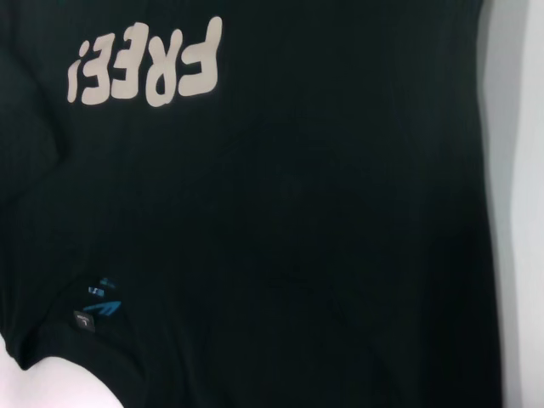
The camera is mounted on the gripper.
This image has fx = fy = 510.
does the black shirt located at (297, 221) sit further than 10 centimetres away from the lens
yes
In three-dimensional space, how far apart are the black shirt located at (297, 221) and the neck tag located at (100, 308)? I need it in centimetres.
17.0 centimetres
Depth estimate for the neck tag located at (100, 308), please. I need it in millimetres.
About 348 millimetres.
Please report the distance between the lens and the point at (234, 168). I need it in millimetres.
288 millimetres.
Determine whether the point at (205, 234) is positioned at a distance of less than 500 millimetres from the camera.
yes
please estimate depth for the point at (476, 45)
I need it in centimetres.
Its depth is about 21.2 centimetres.
